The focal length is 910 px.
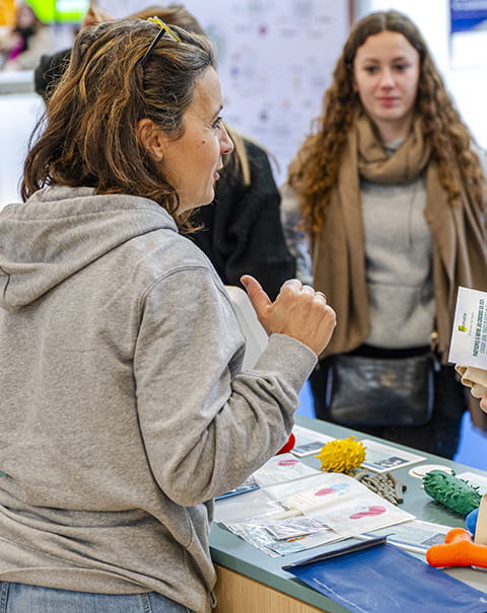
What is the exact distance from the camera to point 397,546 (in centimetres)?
133

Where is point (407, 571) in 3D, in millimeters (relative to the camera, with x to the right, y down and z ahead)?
(223, 362, 1246)

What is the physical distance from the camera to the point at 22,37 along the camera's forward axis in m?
4.85

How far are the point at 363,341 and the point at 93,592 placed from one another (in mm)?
1522

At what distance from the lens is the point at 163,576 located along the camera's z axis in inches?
47.0

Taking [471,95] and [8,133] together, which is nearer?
[471,95]

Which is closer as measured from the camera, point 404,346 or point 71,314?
point 71,314

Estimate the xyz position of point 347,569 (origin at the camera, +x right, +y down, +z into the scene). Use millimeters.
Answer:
(142, 361, 1252)

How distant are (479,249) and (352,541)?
1472 millimetres

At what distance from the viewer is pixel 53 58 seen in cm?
231

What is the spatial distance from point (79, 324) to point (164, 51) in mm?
386

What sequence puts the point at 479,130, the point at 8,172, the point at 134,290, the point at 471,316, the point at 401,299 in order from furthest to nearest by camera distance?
1. the point at 8,172
2. the point at 479,130
3. the point at 401,299
4. the point at 471,316
5. the point at 134,290

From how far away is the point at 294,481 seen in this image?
1.59 meters

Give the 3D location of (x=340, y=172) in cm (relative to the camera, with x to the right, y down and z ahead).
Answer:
(28, -39, 264)

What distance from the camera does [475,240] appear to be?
262 cm

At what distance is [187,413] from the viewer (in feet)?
3.54

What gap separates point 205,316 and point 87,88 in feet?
1.17

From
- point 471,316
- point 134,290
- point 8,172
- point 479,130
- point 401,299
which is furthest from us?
point 8,172

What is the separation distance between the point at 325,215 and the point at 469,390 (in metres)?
0.65

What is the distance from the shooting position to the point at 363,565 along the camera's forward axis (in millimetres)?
1266

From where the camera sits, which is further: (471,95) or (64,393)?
(471,95)

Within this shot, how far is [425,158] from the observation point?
255 cm

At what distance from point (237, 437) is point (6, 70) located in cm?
416
